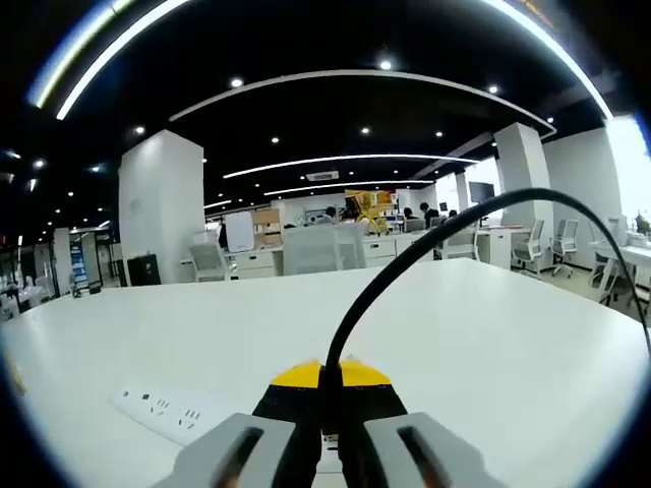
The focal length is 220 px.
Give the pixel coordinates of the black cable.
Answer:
(395, 265)

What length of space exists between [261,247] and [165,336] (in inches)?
76.85

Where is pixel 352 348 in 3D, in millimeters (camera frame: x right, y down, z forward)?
(30, 112, 250)

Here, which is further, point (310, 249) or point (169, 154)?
point (169, 154)

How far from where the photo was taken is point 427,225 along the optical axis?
12.833 ft

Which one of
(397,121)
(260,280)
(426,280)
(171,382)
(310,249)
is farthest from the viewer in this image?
(397,121)

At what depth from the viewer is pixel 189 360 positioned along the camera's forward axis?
221 mm

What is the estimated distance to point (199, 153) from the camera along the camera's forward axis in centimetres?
267.1

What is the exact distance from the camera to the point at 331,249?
120.4 cm

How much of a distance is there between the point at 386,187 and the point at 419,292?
519.6 cm

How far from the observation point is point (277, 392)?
74mm

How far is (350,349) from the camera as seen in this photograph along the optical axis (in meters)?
0.249

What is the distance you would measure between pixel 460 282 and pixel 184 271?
2897 millimetres

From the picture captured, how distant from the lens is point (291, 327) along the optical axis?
12.72 inches

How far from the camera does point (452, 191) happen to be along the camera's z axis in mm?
4984

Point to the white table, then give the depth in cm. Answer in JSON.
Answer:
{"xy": [488, 336], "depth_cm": 20.7}

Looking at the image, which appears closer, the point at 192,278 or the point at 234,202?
the point at 192,278

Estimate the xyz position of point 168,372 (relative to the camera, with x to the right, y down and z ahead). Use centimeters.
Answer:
(-20.3, 14.5, 18.5)

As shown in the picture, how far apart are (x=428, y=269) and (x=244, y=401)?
22.69 inches

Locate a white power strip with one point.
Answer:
(168,405)
